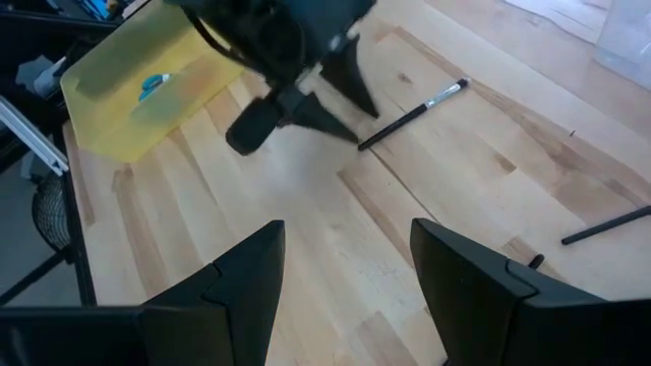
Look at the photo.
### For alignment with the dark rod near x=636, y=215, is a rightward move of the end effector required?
Yep

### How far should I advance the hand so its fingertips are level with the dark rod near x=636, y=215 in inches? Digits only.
5.2

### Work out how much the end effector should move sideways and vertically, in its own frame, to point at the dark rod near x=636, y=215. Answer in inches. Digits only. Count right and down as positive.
9.1, 2.3

